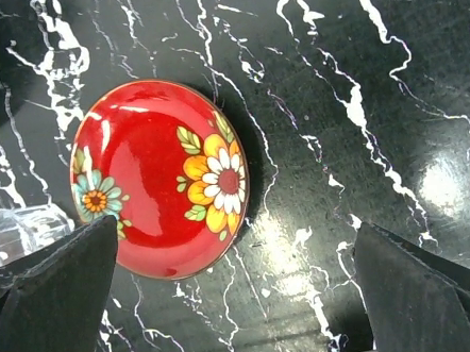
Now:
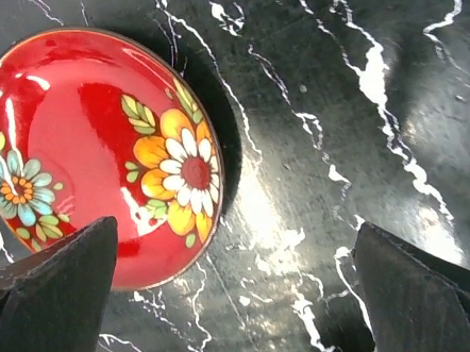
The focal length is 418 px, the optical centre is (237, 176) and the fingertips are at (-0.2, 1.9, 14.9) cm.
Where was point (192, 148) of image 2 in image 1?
[226, 162]
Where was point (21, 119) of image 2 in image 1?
[104, 146]
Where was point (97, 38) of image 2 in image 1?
[162, 86]
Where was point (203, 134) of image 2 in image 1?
[234, 150]
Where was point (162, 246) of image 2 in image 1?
[200, 243]
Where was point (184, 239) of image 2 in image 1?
[218, 236]
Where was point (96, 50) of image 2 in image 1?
[161, 94]
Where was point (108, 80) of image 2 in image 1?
[168, 116]
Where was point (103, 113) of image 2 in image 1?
[163, 140]
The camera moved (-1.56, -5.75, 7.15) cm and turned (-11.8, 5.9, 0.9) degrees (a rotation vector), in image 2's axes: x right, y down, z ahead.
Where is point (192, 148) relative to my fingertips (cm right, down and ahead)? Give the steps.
Same point in image 1: (226, 162)
Lens distortion: small
With the camera's turn undone = (226, 162) rotated by (11.8, -5.9, -0.9) degrees = (181, 74)
Disparity in y = 74 − 148 = -74 px
Pixels from centre = 74 − 176 = -102 px
Depth = (focal length × move down − pixels from centre × move ahead) ÷ disparity = (418 × (-5.75) − (-102) × 7.15) ÷ (-74) = (-2403.5 − (-729.3)) ÷ (-74) = -1674.2 ÷ (-74) = 22.6 cm
Right of the camera = (x − centre x) × depth ÷ focal length = (192 − 237) × 22.6 ÷ 418 = -2.4 cm
Down from the camera = (y − centre y) × depth ÷ focal length = (148 − 176) × 22.6 ÷ 418 = -1.5 cm
Offset = (right, down, depth) − fingertips = (-2.4, -1.5, 22.6) − (-0.2, 1.9, 14.9) = (-2.2, -3.4, 7.7) cm
Would the fingertips close on that exact spot? no
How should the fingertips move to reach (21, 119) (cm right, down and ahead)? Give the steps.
Same point in image 1: (104, 146)
Lens distortion: small
With the camera's turn undone = (104, 146) rotated by (11.8, -5.9, -0.9) degrees = (47, 56)
Disparity in y = 56 − 119 = -63 px
Pixels from centre = 56 − 176 = -120 px
Depth = (focal length × move down − pixels from centre × move ahead) ÷ disparity = (418 × (-5.75) − (-120) × 7.15) ÷ (-63) = (-2403.5 − (-858)) ÷ (-63) = -1545.5 ÷ (-63) = 24.5 cm
Right of the camera = (x − centre x) × depth ÷ focal length = (21 − 237) × 24.5 ÷ 418 = -12.7 cm
Down from the camera = (y − centre y) × depth ÷ focal length = (119 − 176) × 24.5 ÷ 418 = -3.3 cm
Offset = (right, down, depth) − fingertips = (-12.7, -3.3, 24.5) − (-0.2, 1.9, 14.9) = (-12.5, -5.2, 9.6) cm
Would the fingertips close on that exact spot? no
